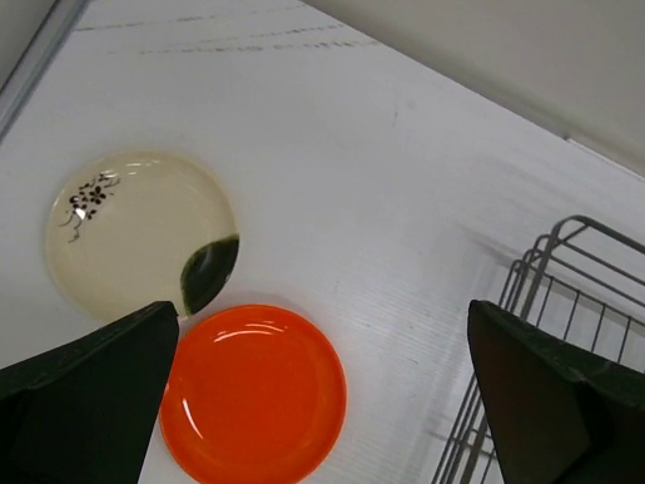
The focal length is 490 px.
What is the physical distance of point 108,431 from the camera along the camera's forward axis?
0.104 meters

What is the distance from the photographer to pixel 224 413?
1.307 feet

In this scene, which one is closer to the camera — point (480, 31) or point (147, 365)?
point (147, 365)

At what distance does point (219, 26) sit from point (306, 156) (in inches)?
5.75

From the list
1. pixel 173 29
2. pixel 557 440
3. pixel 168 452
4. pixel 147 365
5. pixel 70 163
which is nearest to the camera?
pixel 557 440

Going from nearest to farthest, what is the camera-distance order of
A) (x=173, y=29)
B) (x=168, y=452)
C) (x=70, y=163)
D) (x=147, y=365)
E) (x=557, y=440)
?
1. (x=557, y=440)
2. (x=147, y=365)
3. (x=168, y=452)
4. (x=70, y=163)
5. (x=173, y=29)

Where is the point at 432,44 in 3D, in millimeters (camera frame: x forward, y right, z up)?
(479, 108, 192)

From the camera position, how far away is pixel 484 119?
1.616 ft

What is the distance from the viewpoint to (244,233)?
0.433 meters

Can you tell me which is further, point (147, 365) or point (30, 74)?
point (30, 74)

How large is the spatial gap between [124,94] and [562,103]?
0.414 metres

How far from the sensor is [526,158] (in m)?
0.493

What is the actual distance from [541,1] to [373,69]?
0.159m

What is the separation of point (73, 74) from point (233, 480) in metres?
0.369

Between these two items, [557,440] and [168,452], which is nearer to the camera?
[557,440]

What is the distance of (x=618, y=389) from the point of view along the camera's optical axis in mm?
76

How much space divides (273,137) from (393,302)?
0.187m

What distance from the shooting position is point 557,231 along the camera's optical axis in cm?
35.7

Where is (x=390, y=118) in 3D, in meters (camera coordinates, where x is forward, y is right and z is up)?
(0.476, 0.066, 0.119)

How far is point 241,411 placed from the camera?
40.1 cm

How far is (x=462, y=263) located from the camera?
0.461 metres

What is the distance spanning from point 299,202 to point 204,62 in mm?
156

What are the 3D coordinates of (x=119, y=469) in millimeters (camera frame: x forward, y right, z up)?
(109, -45, -51)
